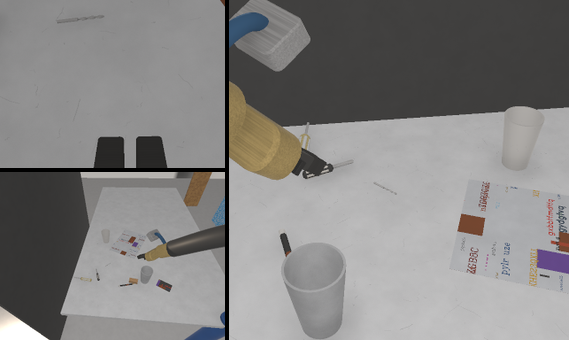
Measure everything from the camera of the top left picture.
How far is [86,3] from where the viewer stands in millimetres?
443

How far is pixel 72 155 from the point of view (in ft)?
1.232

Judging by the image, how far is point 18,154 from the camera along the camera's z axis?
0.384 metres

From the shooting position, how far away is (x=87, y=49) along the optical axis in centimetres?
41.9

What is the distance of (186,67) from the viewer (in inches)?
15.52
